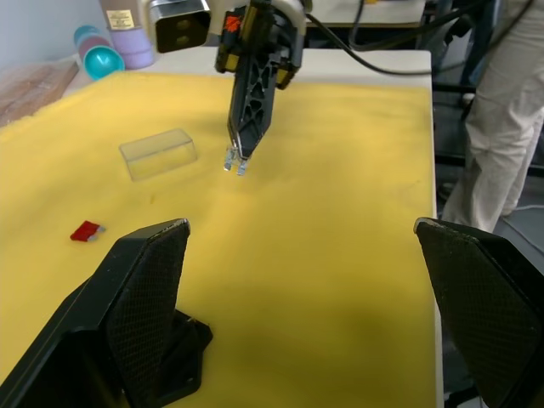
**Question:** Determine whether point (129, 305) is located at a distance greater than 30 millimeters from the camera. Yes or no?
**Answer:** Yes

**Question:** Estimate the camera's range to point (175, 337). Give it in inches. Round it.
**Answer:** Roughly 6 inches

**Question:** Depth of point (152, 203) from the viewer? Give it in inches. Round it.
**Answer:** Roughly 11 inches

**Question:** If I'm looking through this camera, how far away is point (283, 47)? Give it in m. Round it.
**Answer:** Roughly 0.25 meters

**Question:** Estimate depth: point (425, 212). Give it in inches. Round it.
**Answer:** Roughly 10 inches

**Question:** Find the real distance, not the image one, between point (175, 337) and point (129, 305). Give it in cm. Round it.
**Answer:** Roughly 11 centimeters

